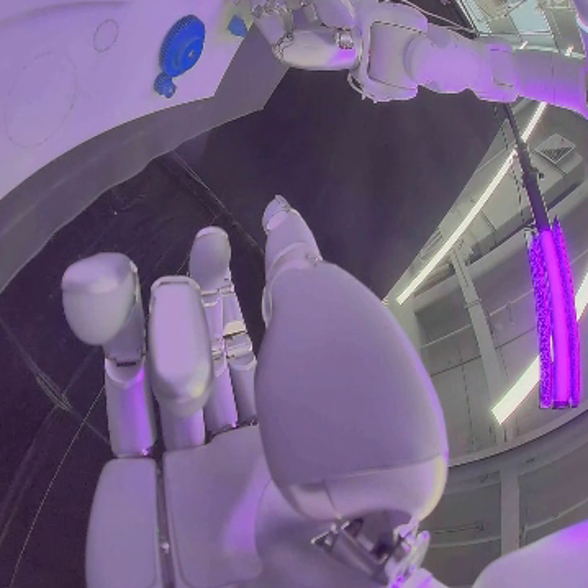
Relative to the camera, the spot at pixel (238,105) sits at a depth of 17 inches.
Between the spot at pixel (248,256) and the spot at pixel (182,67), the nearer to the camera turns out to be the spot at pixel (182,67).
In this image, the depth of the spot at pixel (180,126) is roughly 11 inches.
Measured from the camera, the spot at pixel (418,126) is 36 inches away.
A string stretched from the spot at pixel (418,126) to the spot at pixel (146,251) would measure 51 inches.
